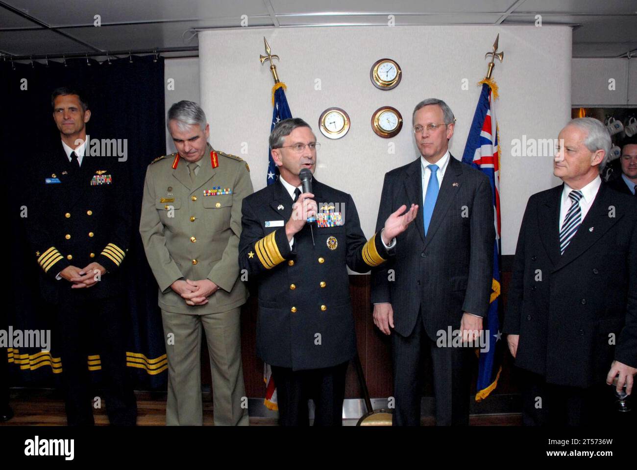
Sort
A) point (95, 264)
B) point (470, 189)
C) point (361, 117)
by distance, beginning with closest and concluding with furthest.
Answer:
point (470, 189) → point (95, 264) → point (361, 117)

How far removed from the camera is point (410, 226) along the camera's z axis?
2260mm

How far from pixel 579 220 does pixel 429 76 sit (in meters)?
1.57

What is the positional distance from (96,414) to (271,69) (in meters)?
2.68

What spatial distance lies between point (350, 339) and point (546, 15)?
251cm

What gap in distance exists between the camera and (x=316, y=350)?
2086 millimetres

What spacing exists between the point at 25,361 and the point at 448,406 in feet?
10.5

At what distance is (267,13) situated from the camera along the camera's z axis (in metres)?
2.90

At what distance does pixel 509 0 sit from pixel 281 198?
6.05 feet

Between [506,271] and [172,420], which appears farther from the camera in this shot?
[506,271]

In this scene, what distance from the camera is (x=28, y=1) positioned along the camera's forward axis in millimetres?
2602

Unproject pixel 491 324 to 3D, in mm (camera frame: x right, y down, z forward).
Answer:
(1126, 581, 2945)

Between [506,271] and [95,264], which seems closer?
[95,264]

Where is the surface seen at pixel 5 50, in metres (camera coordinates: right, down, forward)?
(-2.36, -1.39, 3.41)

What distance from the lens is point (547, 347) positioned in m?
2.05

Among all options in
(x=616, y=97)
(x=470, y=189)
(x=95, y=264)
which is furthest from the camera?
(x=616, y=97)

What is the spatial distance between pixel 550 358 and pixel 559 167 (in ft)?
2.85

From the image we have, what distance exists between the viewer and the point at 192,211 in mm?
2529

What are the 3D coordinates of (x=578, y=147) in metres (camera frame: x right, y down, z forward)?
(1.17, -0.40, 2.04)

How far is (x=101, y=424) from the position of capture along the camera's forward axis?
298 centimetres

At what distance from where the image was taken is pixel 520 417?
3.16 meters

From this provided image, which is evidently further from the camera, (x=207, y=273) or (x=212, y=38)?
(x=212, y=38)

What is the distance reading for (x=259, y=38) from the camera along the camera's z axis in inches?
125
